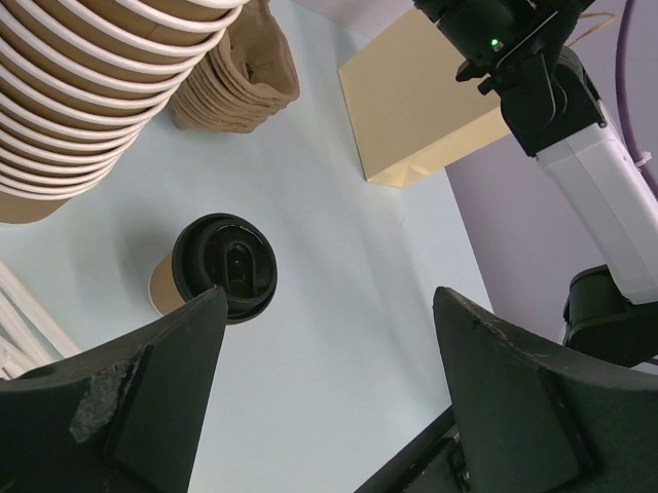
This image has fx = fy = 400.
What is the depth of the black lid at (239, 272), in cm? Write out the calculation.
Actual size ≈ 8.5 cm
Edge pixels: (177, 241), (274, 290)
Apparent size = sqrt((274 - 177)^2 + (290 - 241)^2) = 109 px
Depth = focal length * actual size / apparent size = 400 * 8.5 / 109 = 31.2 cm
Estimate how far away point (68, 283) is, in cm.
31.7
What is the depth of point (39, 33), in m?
0.146
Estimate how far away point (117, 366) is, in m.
0.079
